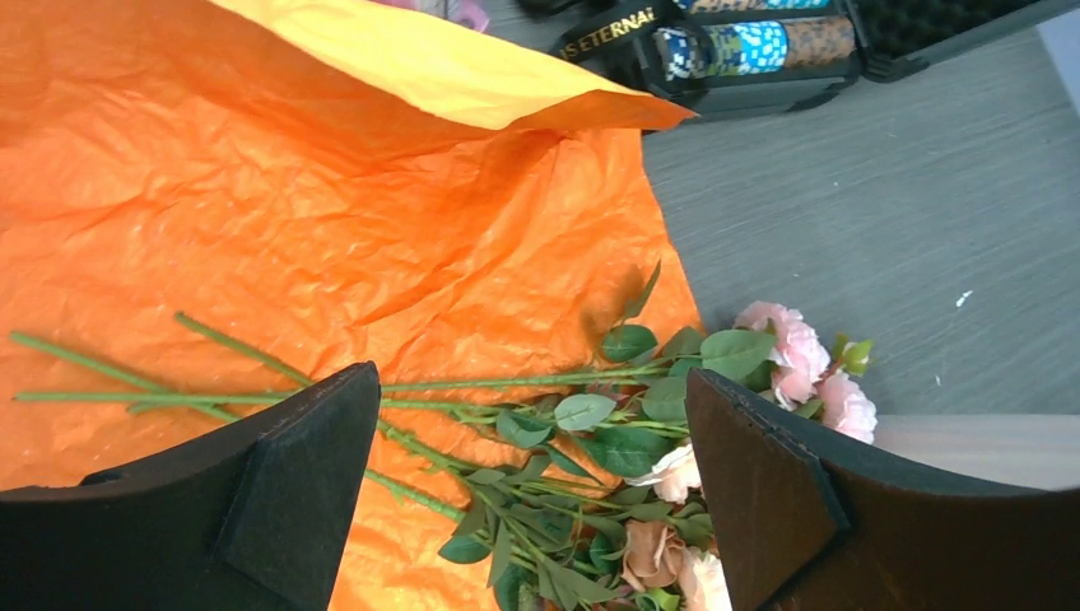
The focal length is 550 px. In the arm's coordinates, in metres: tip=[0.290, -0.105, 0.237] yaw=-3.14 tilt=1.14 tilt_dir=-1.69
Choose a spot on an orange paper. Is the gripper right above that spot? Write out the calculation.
Orange paper: pixel (324, 172)
Going straight down, the gripper lands at: (444, 417)
Gap right in the picture ≈ -0.087 m
Gap up in the picture ≈ 0.157 m
Picture right, in the arm's axes = (cos(yaw), sin(yaw)) = (cos(-3.14), sin(-3.14)) = (-1.000, -0.002)
Picture up, in the arm's axes = (-sin(yaw), cos(yaw)) = (0.002, -1.000)
Move = gap right · picture right + gap up · picture up = -0.087 · (-1.000, -0.002) + 0.157 · (0.002, -1.000) = (0.087, -0.157) m
Target = tip + move = (0.290, -0.105) + (0.087, -0.157) = (0.377, -0.262) m
Distance to move = √(0.087² + (-0.157)²) = 0.179 m
Lined up (within 0.02 m)? 0.179 ≥ 0.02, so no
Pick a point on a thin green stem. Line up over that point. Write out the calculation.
Thin green stem: pixel (212, 334)
Going straight down, the gripper lands at: (444, 417)
Gap right in the picture ≈ -0.141 m
Gap up in the picture ≈ 0.046 m
Picture right, in the arm's axes = (cos(yaw), sin(yaw)) = (cos(-3.14), sin(-3.14)) = (-1.000, -0.002)
Picture up, in the arm's axes = (-sin(yaw), cos(yaw)) = (0.002, -1.000)
Move = gap right · picture right + gap up · picture up = -0.141 · (-1.000, -0.002) + 0.046 · (0.002, -1.000) = (0.141, -0.046) m
Target = tip + move = (0.290, -0.105) + (0.141, -0.046) = (0.431, -0.151) m
Distance to move = √(0.141² + (-0.046)²) = 0.148 m
Lined up to begin with (within 0.02 m)? 0.148 ≥ 0.02, so no
